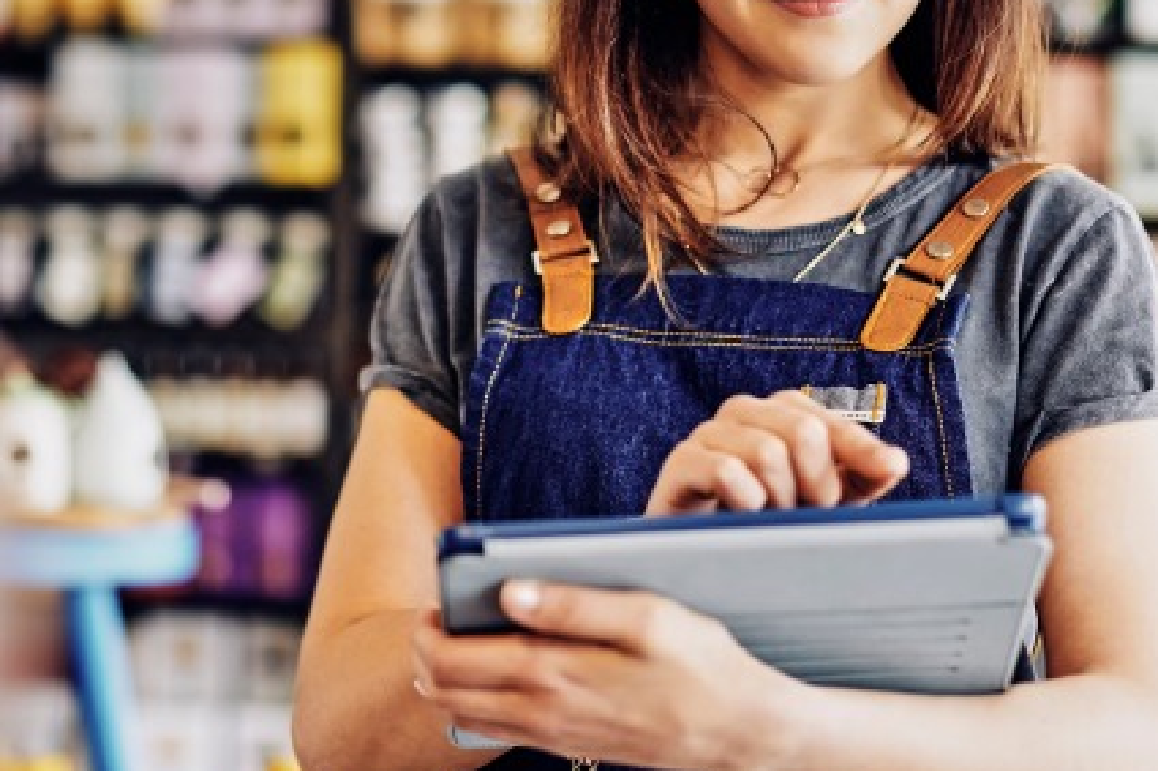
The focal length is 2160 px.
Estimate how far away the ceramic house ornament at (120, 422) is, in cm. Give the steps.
Edges: (117, 352), (117, 510)
Actual size ≈ 23.6 cm
Size in pixels = 510 - 352 = 158 px
Depth = focal length × actual size / size in pixels = 2160 × 23.6 / 158 = 322.6 cm
